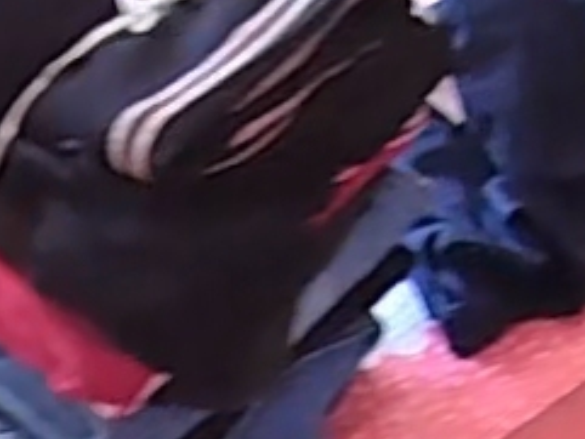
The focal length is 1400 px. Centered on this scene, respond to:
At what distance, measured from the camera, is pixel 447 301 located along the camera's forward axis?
2.960 ft

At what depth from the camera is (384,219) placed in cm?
77.6

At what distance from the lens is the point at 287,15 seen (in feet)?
2.17

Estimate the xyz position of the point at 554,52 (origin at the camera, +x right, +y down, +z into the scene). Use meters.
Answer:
(0.181, -0.116, 0.957)

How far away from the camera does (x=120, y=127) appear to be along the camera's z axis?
1.989ft

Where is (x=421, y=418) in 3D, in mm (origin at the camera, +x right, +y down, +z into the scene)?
(78, 121, 853)

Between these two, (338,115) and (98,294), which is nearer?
(98,294)

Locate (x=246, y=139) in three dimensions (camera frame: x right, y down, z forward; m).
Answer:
(-0.021, -0.036, 0.636)

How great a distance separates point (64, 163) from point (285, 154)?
0.359 ft

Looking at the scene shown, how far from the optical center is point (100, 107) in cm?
63.0

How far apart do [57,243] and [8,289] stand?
4.5 centimetres

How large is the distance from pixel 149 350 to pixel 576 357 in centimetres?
34.0

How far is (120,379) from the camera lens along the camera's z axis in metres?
0.63

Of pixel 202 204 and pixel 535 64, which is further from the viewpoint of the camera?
pixel 535 64

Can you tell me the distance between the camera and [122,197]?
616mm

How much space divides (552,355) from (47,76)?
1.253 ft

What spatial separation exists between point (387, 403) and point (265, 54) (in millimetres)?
291

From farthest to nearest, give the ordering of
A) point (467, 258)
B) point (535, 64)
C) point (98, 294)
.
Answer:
point (535, 64) → point (467, 258) → point (98, 294)

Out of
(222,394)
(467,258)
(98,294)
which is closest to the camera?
(98,294)

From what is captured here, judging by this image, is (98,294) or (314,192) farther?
(314,192)

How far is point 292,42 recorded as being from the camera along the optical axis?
65.9 centimetres

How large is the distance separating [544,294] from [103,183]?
37.0 cm

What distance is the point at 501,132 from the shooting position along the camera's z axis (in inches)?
38.24
